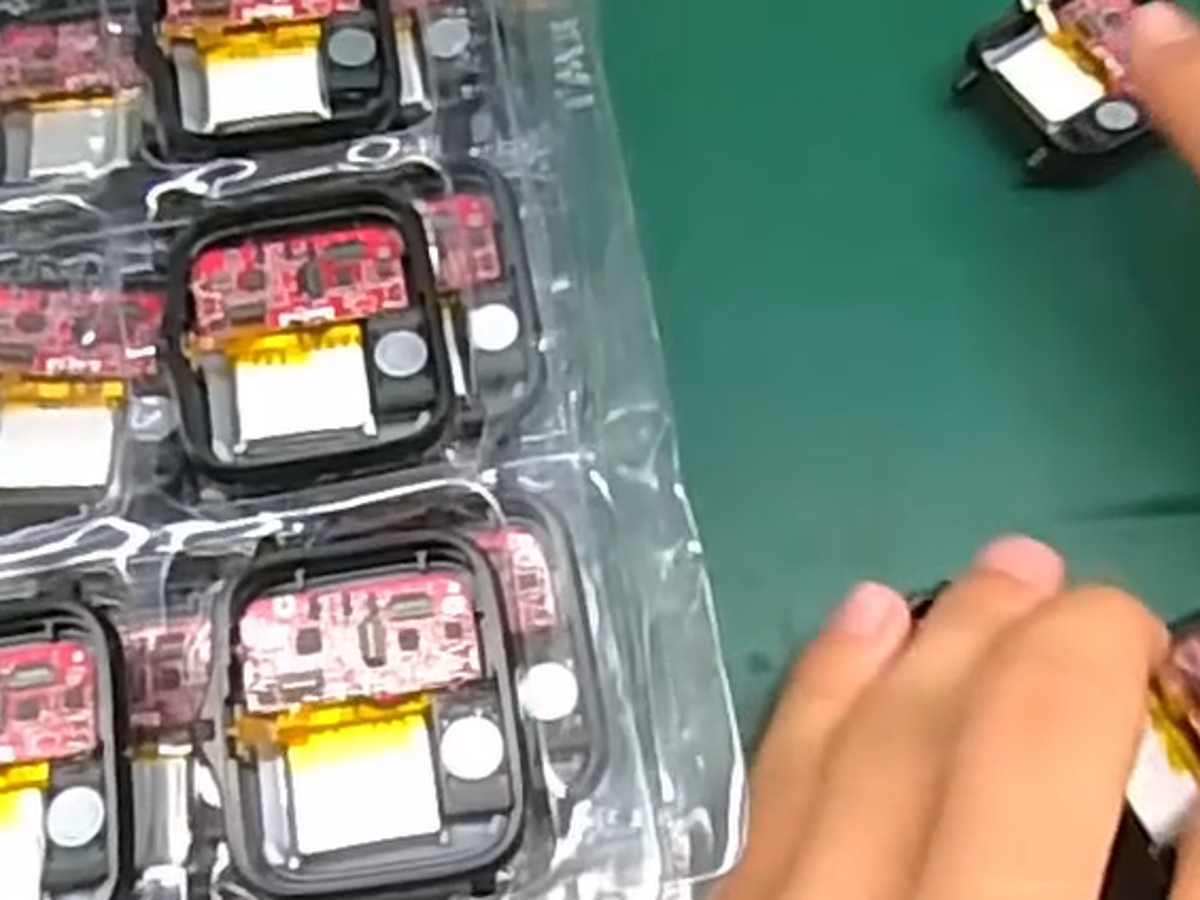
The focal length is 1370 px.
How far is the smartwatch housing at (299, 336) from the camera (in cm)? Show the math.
Edges: (166, 336), (450, 336)
True span: about 4.0 cm
Apparent span = 450 - 166 = 284 px
Distance = focal length * true span / apparent span = 1370 * 4.0 / 284 = 19.3 cm
